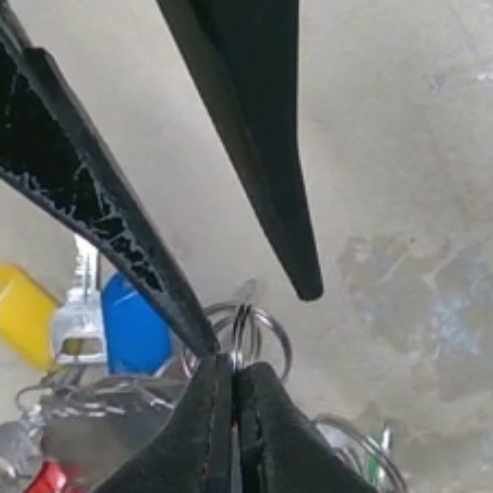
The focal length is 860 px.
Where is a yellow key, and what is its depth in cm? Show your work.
Location: (14, 304)
Edge pixels: (0, 337), (43, 290)
Size in the image = sqrt((43 - 0)^2 + (337 - 290)^2) = 64 px
Actual size: about 2.2 cm
Distance = focal length * actual size / size in the image = 860 * 2.2 / 64 = 29.6 cm
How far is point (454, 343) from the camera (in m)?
0.249
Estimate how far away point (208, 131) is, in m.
0.288
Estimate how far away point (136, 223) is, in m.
0.141
